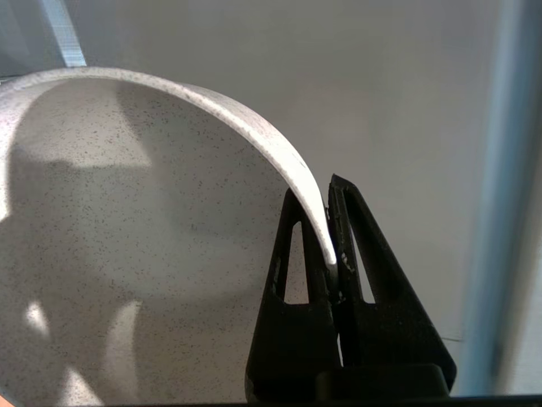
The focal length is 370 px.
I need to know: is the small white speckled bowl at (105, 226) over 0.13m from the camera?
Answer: yep
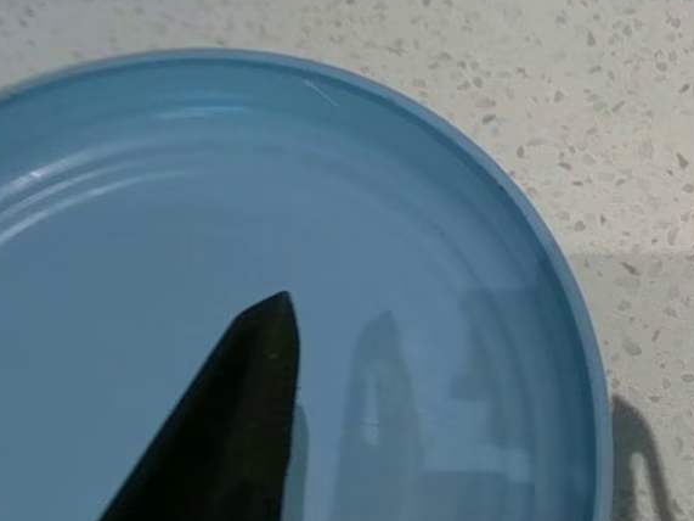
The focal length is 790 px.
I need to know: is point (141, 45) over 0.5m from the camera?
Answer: nope
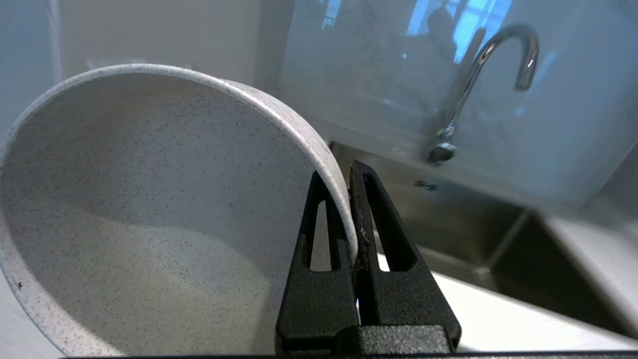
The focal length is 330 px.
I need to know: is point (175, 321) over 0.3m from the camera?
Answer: nope
